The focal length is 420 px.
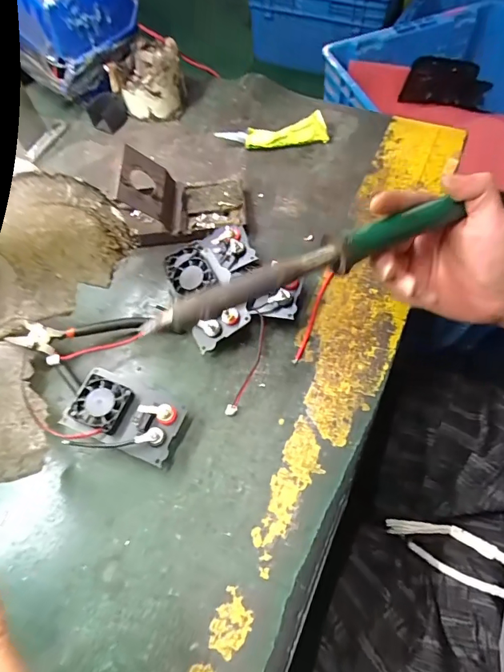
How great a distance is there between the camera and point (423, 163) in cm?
48.6

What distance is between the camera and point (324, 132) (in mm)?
504

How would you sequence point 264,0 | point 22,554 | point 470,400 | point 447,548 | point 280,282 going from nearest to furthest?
1. point 280,282
2. point 22,554
3. point 447,548
4. point 470,400
5. point 264,0

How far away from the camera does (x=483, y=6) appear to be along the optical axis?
85.1 centimetres

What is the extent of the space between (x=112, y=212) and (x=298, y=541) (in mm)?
291

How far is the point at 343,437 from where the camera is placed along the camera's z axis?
1.137 ft

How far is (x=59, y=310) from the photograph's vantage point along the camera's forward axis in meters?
0.388

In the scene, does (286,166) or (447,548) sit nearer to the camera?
(447,548)

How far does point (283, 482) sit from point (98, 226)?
250mm

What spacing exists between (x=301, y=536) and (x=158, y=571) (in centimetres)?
10.9

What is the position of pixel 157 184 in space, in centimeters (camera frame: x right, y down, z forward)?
(-9.5, -15.2, 42.0)

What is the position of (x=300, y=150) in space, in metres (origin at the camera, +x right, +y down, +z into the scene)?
(0.059, -0.224, 0.504)

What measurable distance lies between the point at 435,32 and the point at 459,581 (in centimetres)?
96.7

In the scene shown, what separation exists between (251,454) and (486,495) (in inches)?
9.18

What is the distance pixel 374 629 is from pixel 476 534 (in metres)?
0.126

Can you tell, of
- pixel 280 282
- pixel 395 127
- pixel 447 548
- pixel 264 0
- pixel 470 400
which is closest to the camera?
pixel 280 282

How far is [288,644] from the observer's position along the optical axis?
0.284 metres

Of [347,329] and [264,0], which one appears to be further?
[264,0]

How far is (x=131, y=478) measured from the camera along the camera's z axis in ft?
1.130

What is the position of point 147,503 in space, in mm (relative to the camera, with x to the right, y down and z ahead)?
(-84, 133, 334)

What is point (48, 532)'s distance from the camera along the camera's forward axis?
1.074 ft

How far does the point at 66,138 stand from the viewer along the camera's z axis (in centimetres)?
54.6

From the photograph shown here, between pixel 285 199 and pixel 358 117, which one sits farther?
pixel 358 117
